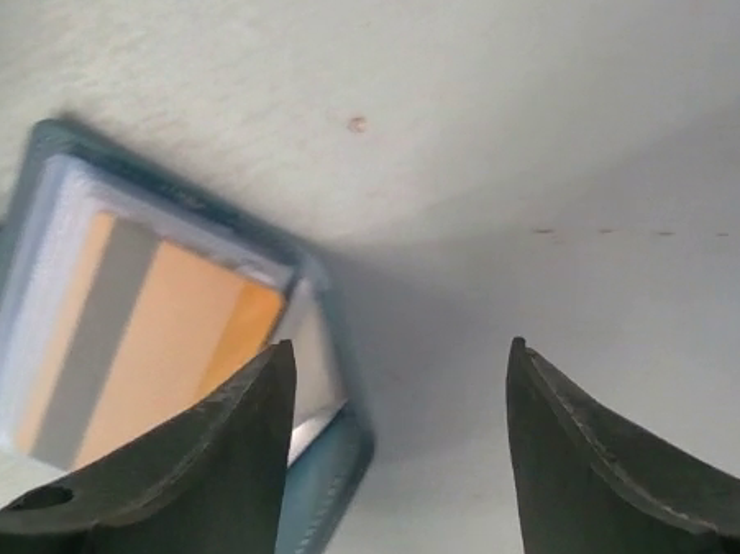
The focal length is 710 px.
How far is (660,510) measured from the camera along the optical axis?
6.6cm

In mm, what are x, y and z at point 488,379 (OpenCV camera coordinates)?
(35, 30, 205)

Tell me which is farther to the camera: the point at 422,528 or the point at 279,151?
the point at 422,528

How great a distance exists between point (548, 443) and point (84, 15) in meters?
0.161

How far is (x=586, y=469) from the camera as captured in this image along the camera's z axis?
0.083 m

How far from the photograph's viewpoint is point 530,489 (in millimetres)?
115

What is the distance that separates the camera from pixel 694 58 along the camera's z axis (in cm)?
16.6

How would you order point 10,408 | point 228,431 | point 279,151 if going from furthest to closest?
point 10,408 → point 279,151 → point 228,431

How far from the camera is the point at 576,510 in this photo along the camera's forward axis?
0.284 feet

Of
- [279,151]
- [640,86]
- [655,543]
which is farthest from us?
[279,151]

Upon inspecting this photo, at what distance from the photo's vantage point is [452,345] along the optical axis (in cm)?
20.3

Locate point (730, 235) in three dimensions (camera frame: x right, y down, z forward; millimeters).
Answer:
(94, -11, 179)

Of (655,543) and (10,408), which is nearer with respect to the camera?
(655,543)

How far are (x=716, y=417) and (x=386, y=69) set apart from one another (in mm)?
134

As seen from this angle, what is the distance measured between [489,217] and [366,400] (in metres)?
0.068

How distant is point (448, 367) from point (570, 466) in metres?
0.116

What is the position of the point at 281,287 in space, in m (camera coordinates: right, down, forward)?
(-0.024, 0.003, 0.197)

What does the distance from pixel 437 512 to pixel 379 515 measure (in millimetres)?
19

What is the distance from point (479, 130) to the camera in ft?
0.593

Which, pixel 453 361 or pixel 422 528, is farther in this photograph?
pixel 422 528

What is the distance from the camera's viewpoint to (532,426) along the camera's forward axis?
11.5 centimetres

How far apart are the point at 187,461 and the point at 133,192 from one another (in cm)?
12.1

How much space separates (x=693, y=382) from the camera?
0.640 ft
